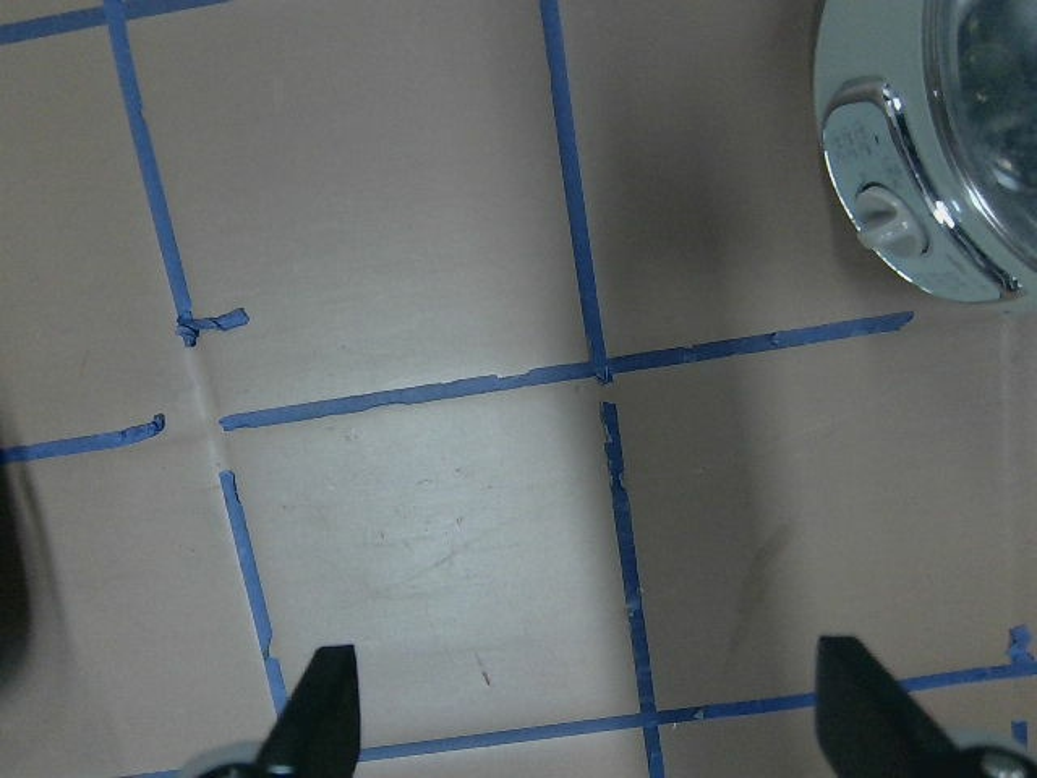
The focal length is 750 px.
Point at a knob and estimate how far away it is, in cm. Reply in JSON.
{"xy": [891, 230], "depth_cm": 34.8}
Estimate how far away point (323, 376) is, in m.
0.452
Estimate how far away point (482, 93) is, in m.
0.417
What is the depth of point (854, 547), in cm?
46.7
